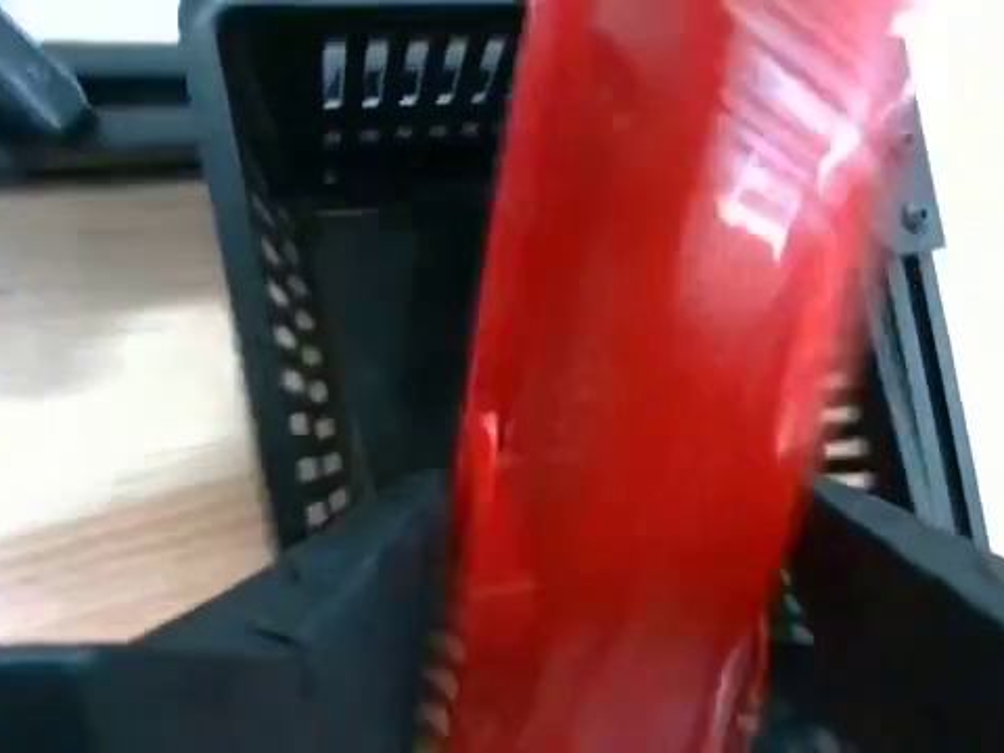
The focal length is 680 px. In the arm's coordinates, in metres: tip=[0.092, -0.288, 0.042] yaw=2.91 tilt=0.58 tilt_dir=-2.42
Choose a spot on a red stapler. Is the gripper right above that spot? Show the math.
Red stapler: at (651, 275)
Spot straight below the gripper: (625, 493)
Gap right in the image ≈ -0.012 m, ignoring height (the point only appears right of the landing spot because of the viewpoint)
Gap up in the image ≈ 0.027 m
Image right, in the arm's axes = (cos(yaw), sin(yaw)) = (cos(2.91), sin(2.91)) = (-0.973, 0.230)
Image up, in the arm's axes = (-sin(yaw), cos(yaw)) = (-0.230, -0.973)
Move = gap right × image right + gap up × image up = -0.012 × (-0.973, 0.230) + 0.027 × (-0.230, -0.973) = (0.005, -0.029) m
New position = tip + move = (0.092, -0.288) + (0.005, -0.029) = (0.097, -0.317) m
Distance to move = √(0.005² + (-0.029)²) = 0.029 m
Lined up (within 0.02 m)? 0.029 ≥ 0.02, so no
